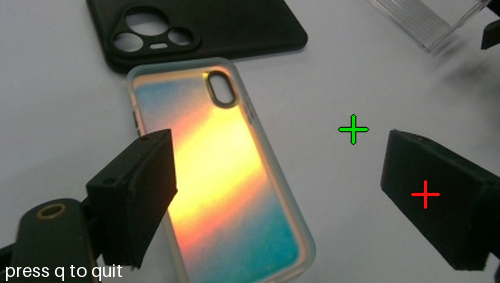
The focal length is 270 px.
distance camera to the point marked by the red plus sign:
3.3 inches
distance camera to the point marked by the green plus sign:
8.4 inches
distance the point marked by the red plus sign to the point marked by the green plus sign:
5.3 inches
